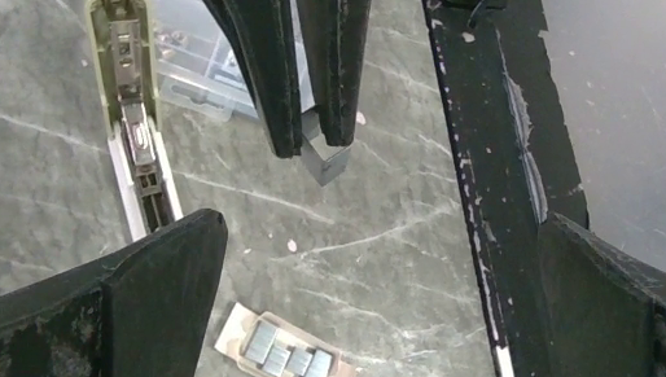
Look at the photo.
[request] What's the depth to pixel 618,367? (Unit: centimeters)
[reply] 9.0 centimeters, roughly.
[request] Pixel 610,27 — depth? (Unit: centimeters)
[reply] Roughly 52.1 centimeters.
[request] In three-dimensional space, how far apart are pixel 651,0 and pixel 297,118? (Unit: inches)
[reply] Somewhere around 23.2 inches.
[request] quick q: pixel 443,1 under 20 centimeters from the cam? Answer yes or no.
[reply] no
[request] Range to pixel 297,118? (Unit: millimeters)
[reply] The depth is 119 millimeters.
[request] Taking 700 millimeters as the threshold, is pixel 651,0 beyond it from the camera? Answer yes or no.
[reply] no
